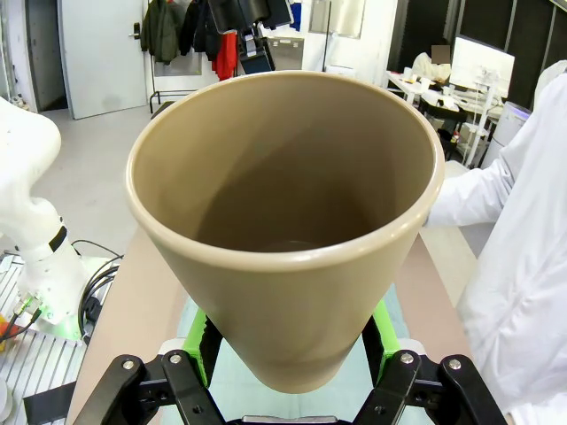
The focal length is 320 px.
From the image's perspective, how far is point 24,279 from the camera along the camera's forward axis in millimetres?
510

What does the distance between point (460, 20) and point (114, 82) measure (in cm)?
437.0

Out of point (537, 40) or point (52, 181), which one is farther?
point (537, 40)

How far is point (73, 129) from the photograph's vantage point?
3106 millimetres

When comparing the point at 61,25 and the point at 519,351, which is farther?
the point at 61,25

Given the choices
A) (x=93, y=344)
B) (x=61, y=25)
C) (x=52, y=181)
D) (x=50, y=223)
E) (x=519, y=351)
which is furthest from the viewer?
(x=61, y=25)

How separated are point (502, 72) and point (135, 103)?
4.060 metres

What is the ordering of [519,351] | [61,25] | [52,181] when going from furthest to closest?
[61,25]
[52,181]
[519,351]

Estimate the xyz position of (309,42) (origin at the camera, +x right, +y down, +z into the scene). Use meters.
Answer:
(0.261, -2.115, 3.427)

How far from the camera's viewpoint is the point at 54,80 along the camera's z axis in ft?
11.987

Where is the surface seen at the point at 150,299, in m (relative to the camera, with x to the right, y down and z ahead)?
(-0.221, 0.128, 0.474)

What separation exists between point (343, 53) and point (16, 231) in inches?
152.03

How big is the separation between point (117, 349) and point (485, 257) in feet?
1.995

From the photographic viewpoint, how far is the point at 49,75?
3.498m

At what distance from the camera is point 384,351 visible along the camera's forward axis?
0.098m

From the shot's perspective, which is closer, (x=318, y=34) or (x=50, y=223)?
(x=50, y=223)

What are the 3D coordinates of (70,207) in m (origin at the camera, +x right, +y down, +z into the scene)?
(-1.614, -0.095, 2.009)

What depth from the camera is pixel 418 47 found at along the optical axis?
3387 mm

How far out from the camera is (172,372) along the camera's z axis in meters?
0.086

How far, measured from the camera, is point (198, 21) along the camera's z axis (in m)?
2.956

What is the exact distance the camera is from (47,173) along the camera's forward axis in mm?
2337

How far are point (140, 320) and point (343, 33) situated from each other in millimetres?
3852

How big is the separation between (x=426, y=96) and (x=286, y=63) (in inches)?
75.34
